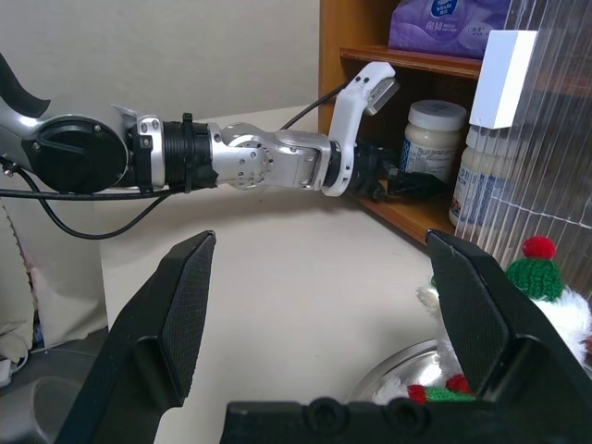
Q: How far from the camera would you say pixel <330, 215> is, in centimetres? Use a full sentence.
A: The camera sees pixel <330, 215> at a depth of 38.2 centimetres.
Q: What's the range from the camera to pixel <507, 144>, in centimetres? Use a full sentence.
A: From the lens, pixel <507, 144> is about 22.5 centimetres away.
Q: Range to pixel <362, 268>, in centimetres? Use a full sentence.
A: The distance between the lens and pixel <362, 268> is 30.6 centimetres.
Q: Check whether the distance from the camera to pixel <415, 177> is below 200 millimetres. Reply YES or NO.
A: NO.
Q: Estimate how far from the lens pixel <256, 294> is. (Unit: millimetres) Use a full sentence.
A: Relative to the camera, pixel <256, 294> sits at a depth of 285 millimetres.
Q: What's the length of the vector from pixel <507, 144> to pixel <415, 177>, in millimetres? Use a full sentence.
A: Between pixel <507, 144> and pixel <415, 177>, the distance is 121 millimetres.
